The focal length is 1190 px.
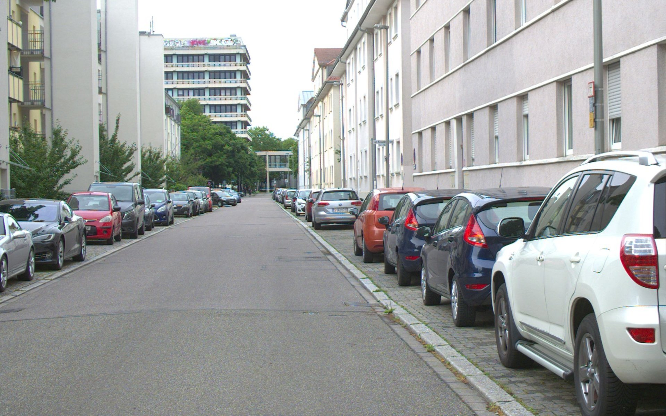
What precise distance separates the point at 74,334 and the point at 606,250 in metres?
7.23

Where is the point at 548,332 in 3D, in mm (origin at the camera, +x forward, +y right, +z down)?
(8469, 1551, 916)

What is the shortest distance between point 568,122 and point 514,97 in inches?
202

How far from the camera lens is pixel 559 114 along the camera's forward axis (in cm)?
2415

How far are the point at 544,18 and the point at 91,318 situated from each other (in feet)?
46.6

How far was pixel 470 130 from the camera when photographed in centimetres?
3602

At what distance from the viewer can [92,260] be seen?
1044 inches

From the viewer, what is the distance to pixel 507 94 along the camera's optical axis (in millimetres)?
29625

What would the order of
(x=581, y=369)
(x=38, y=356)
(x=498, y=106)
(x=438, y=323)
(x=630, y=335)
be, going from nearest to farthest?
1. (x=630, y=335)
2. (x=581, y=369)
3. (x=38, y=356)
4. (x=438, y=323)
5. (x=498, y=106)

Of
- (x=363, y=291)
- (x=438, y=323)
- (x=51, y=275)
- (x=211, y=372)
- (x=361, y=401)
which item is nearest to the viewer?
(x=361, y=401)

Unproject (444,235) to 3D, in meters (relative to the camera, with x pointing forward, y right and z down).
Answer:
(14.73, 1.40, 0.40)

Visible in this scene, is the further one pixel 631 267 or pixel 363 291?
pixel 363 291

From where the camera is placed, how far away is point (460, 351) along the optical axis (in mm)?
10937

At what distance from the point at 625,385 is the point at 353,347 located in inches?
198

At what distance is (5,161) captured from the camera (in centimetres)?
4107

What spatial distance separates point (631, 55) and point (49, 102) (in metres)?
50.2

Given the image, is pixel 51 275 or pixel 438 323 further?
pixel 51 275

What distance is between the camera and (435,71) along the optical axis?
42.4m

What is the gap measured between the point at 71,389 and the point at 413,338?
13.8 feet

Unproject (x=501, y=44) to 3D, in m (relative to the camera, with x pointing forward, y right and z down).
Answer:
(30.62, 4.39, -4.07)

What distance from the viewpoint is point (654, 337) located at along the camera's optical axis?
6495 mm

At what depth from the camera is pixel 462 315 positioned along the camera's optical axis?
41.7ft

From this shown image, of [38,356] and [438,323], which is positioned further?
[438,323]
